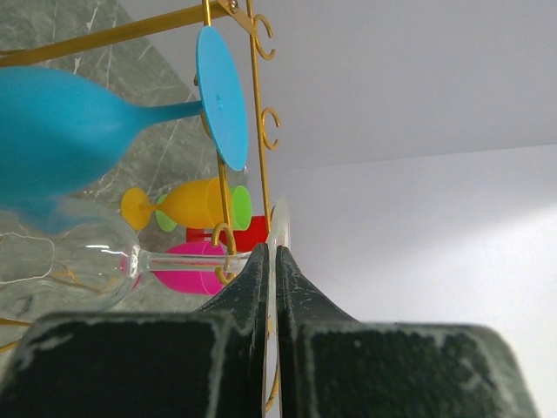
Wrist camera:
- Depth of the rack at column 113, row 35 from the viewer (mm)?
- Around 255 mm
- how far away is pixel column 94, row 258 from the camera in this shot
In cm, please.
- Around 17.8 cm
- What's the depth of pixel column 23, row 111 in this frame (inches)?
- Around 7.5 in
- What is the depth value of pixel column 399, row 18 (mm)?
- Around 567 mm
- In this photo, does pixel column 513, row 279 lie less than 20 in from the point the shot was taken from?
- No
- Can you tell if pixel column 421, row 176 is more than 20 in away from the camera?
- Yes
